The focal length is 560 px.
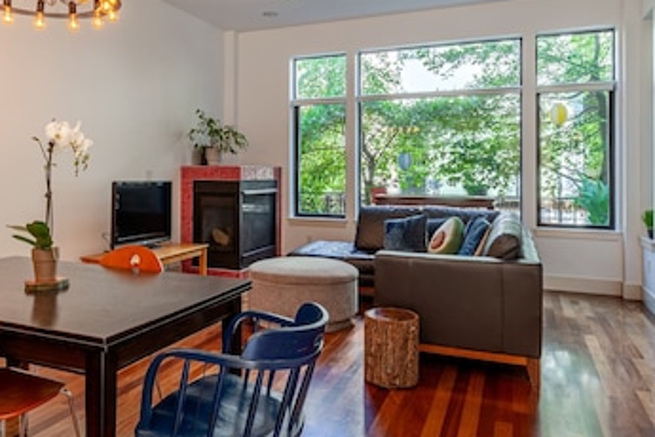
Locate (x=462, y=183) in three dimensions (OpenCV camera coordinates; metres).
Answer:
(1.46, -0.42, 6.46)

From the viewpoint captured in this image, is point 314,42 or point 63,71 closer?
point 63,71

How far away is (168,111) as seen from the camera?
228 inches

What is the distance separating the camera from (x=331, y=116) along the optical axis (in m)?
6.92

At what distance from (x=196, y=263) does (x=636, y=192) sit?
445cm

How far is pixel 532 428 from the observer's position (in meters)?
3.02

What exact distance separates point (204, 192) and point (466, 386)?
363cm

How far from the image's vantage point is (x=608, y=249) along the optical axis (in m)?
6.11

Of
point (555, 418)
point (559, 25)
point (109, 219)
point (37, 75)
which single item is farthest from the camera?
point (559, 25)

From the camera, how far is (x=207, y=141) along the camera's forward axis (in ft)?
21.6

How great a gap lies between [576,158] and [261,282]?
3742 mm

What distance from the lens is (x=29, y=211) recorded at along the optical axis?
13.2 ft

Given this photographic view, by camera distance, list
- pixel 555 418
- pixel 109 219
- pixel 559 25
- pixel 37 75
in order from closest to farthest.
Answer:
pixel 555 418
pixel 37 75
pixel 109 219
pixel 559 25

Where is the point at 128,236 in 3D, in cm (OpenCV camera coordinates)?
(-185, 16, 497)

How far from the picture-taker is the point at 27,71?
3.93 metres

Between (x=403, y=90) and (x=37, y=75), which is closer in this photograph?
(x=37, y=75)

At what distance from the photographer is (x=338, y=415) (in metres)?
3.04

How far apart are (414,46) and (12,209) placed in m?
4.64

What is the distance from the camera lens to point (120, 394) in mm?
3095

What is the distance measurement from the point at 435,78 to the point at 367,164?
1.26 m

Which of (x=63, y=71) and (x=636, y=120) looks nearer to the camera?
(x=63, y=71)

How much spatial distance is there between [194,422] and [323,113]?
552 cm

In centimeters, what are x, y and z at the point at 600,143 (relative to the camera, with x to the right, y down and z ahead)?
(275, -81, 611)
